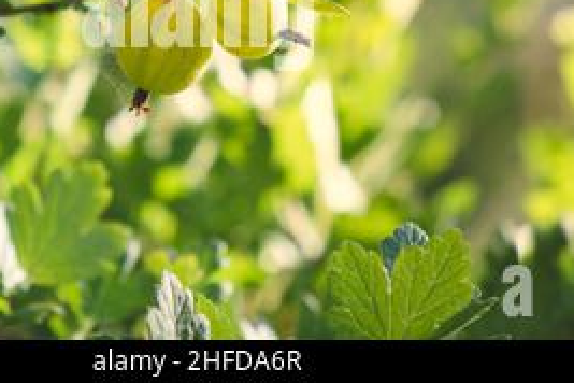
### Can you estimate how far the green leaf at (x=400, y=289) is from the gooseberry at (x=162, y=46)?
0.069 meters

